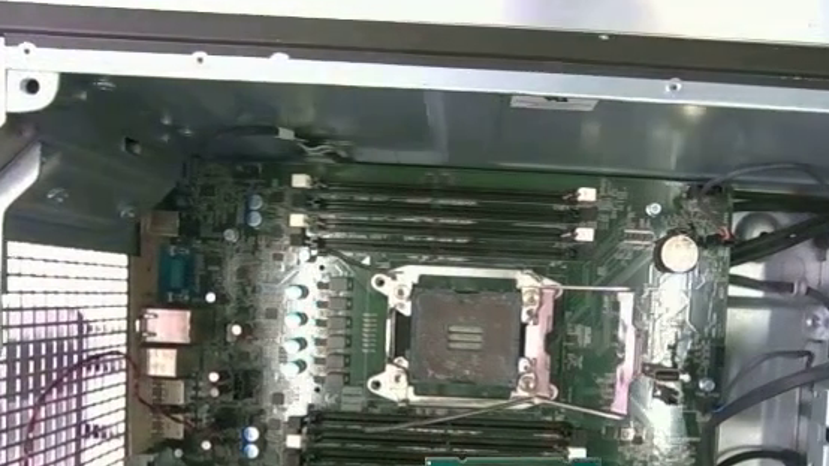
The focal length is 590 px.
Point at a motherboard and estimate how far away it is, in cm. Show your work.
Location: (353, 322)
Opposite edges: (148, 383), (715, 389)
Span in pixels = sqrt((715 - 148)^2 + (389 - 383)^2) = 567 px
Physical span: about 30.4 cm
Distance = focal length * physical span / span in pixels = 590 * 30.4 / 567 = 31.6 cm
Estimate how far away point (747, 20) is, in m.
0.340
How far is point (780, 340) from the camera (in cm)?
34.2
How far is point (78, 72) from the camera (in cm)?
17.1
